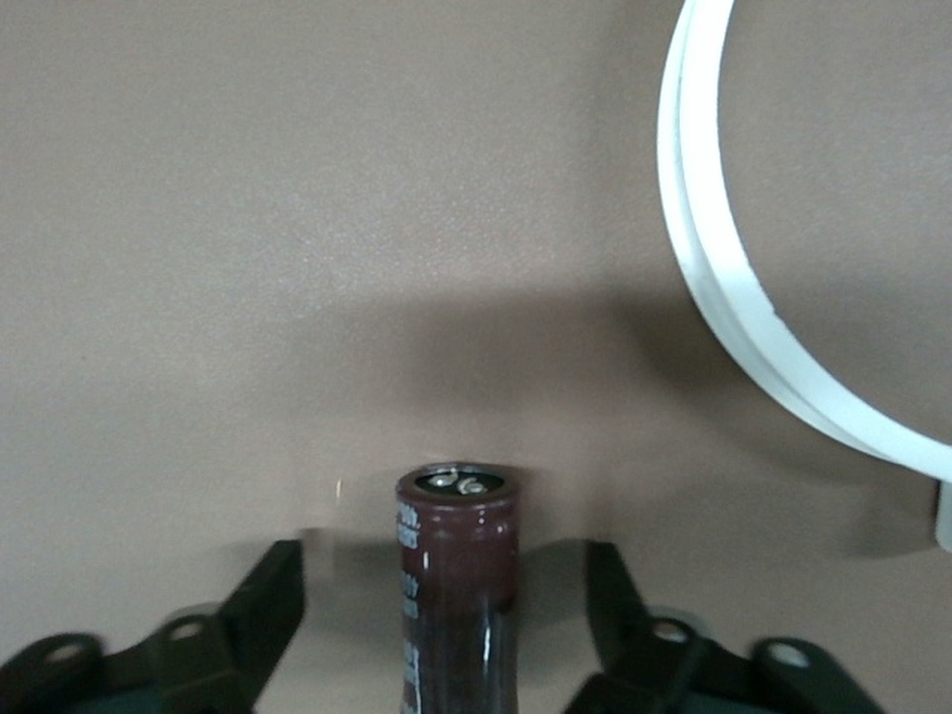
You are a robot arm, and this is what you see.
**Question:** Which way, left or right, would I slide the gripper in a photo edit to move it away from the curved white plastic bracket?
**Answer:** left

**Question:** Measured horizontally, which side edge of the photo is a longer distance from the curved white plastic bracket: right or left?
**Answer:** left

